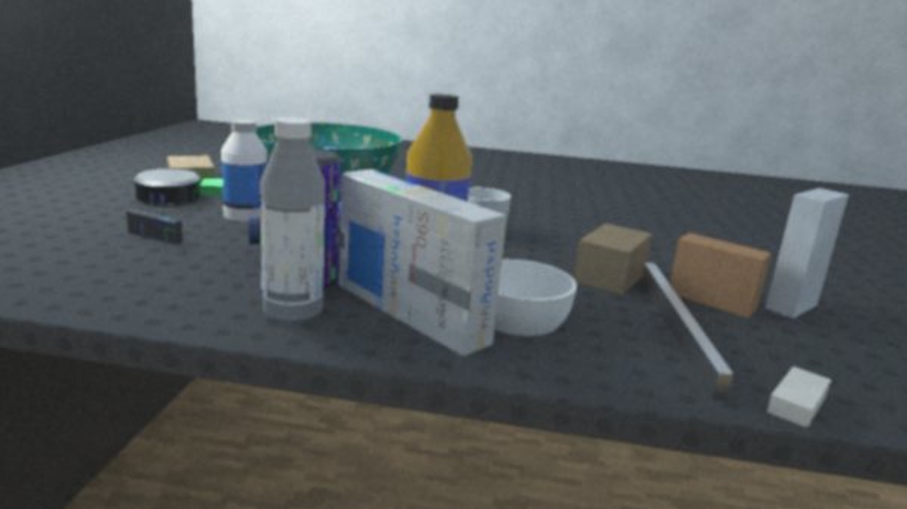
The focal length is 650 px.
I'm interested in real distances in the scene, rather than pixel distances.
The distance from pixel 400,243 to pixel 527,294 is 6 inches.
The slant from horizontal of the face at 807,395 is 1 deg.
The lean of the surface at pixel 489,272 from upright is 0 deg.
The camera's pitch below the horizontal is 20 deg.
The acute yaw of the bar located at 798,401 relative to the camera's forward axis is 38 deg.
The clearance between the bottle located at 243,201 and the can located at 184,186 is 2 inches.
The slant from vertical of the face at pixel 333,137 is 17 deg.
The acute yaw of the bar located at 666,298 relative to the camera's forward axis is 1 deg.
